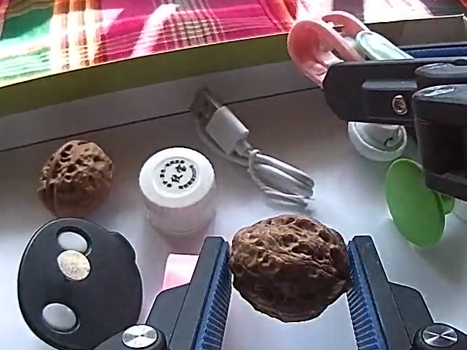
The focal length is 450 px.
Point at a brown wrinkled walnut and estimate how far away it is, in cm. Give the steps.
Location: (288, 263)
Opposite edges: (232, 278), (347, 258)
Apparent span = sqrt((347 - 232)^2 + (278 - 258)^2) = 117 px
Real span: about 2.8 cm
Depth = focal length * real span / apparent span = 450 * 2.8 / 117 = 10.8 cm
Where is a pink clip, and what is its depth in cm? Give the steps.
Location: (316, 45)
Opposite edges: (294, 62), (359, 21)
Apparent span = sqrt((359 - 294)^2 + (62 - 21)^2) = 77 px
Real span: about 2.8 cm
Depth = focal length * real span / apparent span = 450 * 2.8 / 77 = 16.4 cm
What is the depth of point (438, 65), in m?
0.104
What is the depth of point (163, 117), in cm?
19.3
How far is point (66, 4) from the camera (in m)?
0.249
